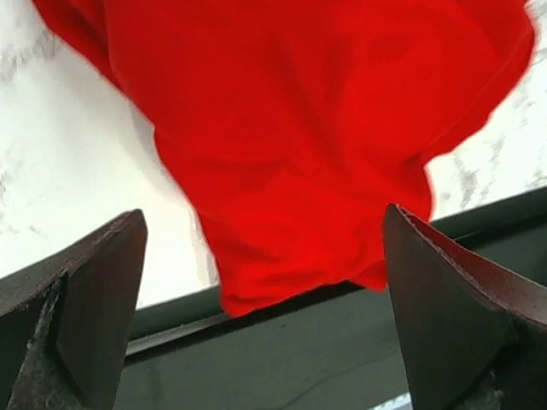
The forward distance from the fingertips along the approach axis to the red cloth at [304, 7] is 10.9 cm.
To bring the tool in line with the red cloth, nudge it right.
